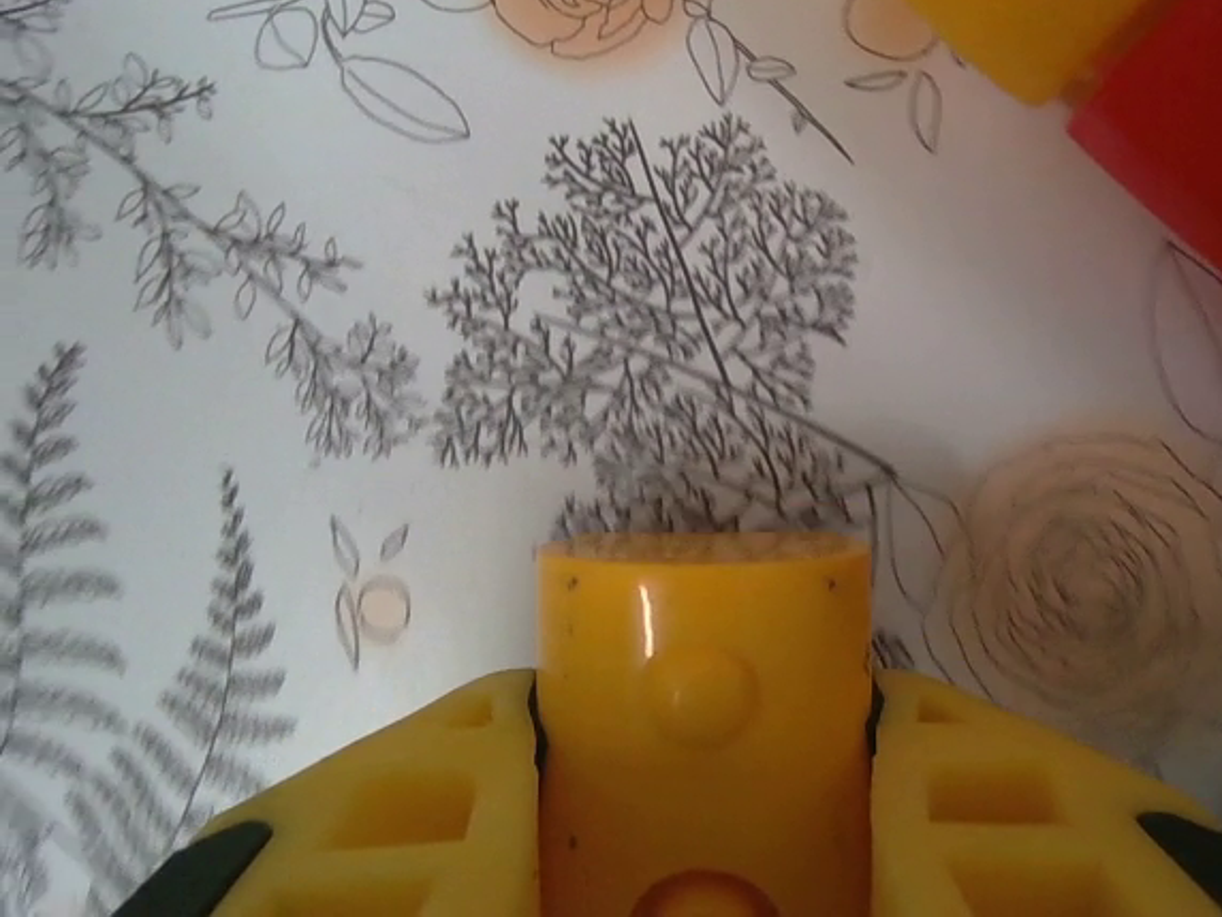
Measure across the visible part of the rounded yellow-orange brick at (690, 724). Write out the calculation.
True size ~ 3.0 cm
Edge pixels: (545, 724), (864, 724)
Apparent size = 864 - 545 = 319 px
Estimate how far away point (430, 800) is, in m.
0.067
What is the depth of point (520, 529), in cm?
10.8
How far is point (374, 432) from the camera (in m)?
0.110
